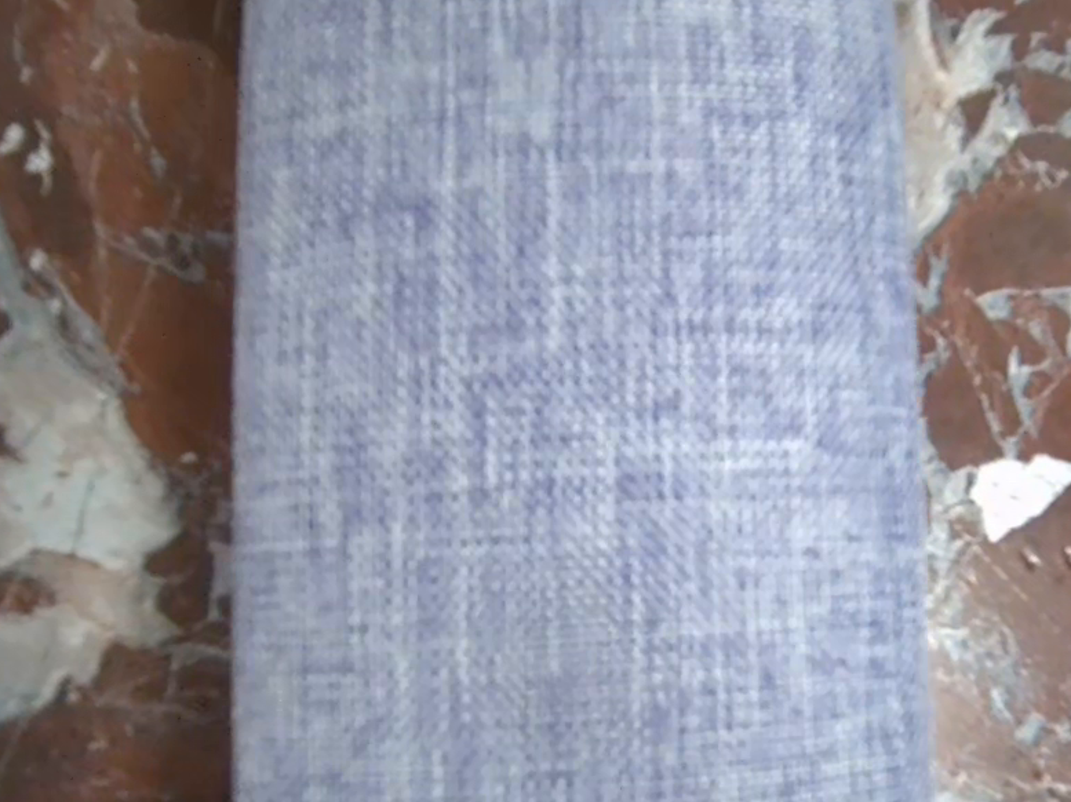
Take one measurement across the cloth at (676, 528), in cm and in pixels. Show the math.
Actual size: about 6.0 cm
Endpoints: (233, 533), (920, 526)
Size in pixels = sqrt((920 - 233)^2 + (533 - 526)^2) = 687 px
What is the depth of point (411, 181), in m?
0.076
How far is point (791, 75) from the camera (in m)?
0.082
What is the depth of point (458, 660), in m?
0.073
